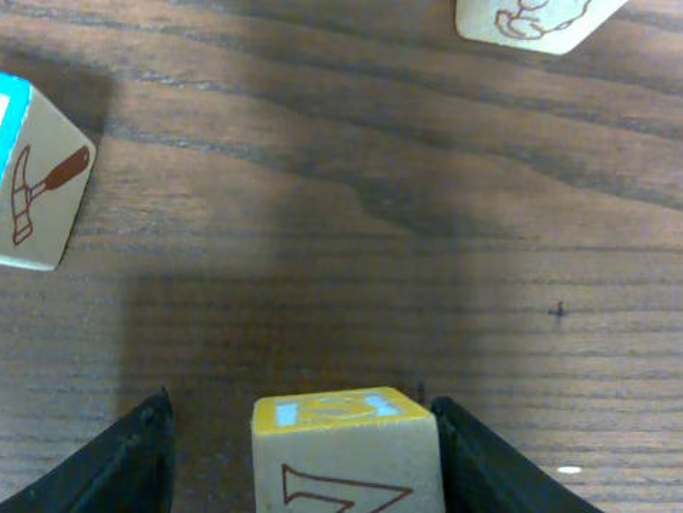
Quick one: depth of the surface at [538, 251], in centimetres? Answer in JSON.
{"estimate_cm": 11.5}
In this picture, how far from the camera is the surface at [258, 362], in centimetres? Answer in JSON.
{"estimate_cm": 10.1}
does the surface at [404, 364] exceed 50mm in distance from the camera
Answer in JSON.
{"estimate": true}
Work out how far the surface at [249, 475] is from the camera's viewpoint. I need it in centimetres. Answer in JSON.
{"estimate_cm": 9.8}
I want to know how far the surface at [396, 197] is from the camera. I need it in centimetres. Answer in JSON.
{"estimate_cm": 11.1}
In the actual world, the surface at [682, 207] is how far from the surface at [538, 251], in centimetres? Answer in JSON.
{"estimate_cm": 4.0}
